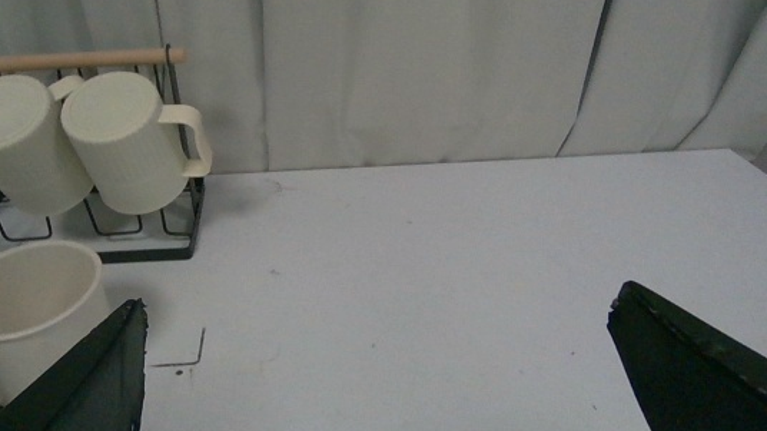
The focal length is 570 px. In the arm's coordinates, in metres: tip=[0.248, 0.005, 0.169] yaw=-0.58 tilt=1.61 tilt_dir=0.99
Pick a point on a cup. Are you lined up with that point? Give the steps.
Cup: pixel (5, 123)
Going straight down, the gripper lands: below the picture
Offset right in the picture: about -0.239 m
Offset up in the picture: about 0.311 m
Picture right, in the arm's axes = (cos(yaw), sin(yaw)) = (cos(-0.58), sin(-0.58)) = (0.836, -0.548)
Picture up, in the arm's axes = (-sin(yaw), cos(yaw)) = (0.548, 0.836)
Move = offset right * picture right + offset up * picture up = -0.239 * (0.836, -0.548) + 0.311 * (0.548, 0.836) = (-0.029, 0.391) m
Target = tip + move = (0.248, 0.005) + (-0.029, 0.391) = (0.219, 0.396) m
Length of the move = sqrt((-0.029)^2 + 0.391^2) = 0.392 m
Lined up (within 0.02 m)? 0.392 >= 0.02, so no
